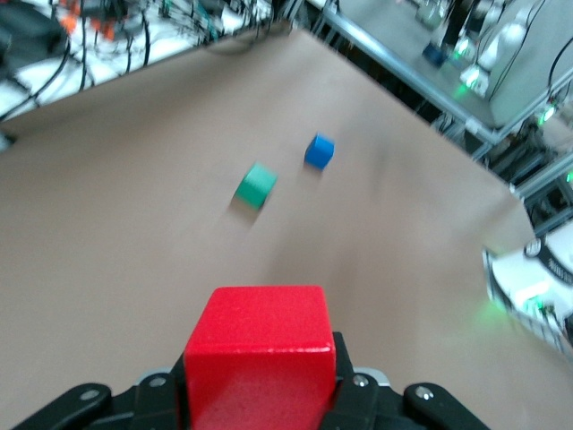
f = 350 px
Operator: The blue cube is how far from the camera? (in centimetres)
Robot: 76.5
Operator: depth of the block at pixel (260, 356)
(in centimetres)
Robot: 11.1
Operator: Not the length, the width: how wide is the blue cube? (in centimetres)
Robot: 5.5
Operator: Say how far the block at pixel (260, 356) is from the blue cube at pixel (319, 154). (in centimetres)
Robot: 68.4
